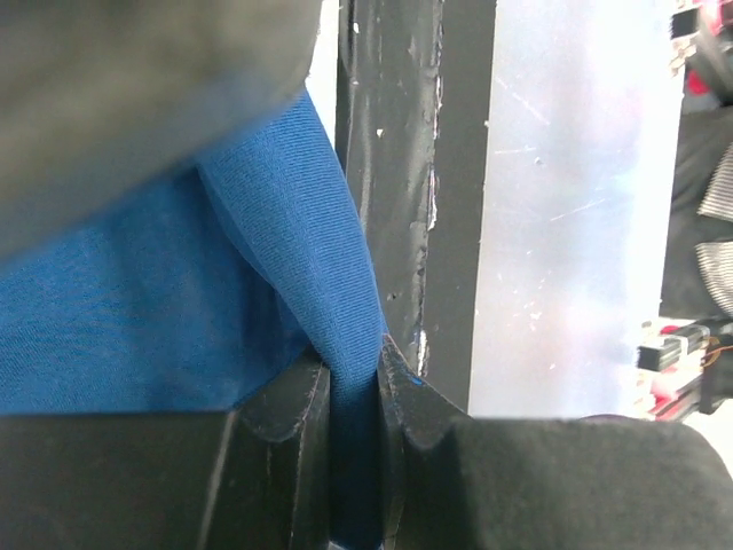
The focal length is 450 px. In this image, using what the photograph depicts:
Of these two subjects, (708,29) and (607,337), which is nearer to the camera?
(607,337)

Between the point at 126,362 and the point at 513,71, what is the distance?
0.31 metres

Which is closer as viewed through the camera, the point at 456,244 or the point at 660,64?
the point at 456,244

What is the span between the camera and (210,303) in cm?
16.9

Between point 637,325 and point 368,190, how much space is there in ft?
1.66

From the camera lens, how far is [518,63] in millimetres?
319

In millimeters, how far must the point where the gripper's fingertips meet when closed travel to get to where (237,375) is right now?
56

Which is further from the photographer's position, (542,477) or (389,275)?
(389,275)

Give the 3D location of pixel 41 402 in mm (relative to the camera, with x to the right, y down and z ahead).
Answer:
(-95, 37, 134)

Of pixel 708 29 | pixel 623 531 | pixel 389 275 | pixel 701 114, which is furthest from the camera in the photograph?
pixel 701 114

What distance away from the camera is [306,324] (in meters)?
0.12

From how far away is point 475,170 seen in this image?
0.972 feet

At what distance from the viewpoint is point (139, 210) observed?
15.1 centimetres

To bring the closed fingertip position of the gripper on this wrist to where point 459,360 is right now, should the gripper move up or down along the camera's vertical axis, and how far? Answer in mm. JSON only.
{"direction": "down", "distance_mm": 37}

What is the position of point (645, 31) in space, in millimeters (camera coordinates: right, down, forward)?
(317, -272, 488)

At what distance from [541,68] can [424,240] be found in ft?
0.61

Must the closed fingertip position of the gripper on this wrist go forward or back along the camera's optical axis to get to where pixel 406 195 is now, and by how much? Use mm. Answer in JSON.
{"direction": "forward", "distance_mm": 106}

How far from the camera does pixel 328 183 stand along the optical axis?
0.390 feet

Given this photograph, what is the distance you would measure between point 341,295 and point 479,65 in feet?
0.78

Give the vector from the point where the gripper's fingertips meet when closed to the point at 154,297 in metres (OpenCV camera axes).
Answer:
(-0.069, -0.012, 0.006)

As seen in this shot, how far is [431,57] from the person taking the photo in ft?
0.84

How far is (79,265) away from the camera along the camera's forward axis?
14.0 centimetres

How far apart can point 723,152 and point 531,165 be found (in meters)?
0.59

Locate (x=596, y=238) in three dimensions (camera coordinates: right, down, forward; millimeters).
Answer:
(242, -41, 453)

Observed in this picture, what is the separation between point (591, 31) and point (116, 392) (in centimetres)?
46.1

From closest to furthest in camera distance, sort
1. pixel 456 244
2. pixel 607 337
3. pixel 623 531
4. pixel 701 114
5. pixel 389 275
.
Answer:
1. pixel 623 531
2. pixel 389 275
3. pixel 456 244
4. pixel 607 337
5. pixel 701 114

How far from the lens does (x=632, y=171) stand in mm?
509
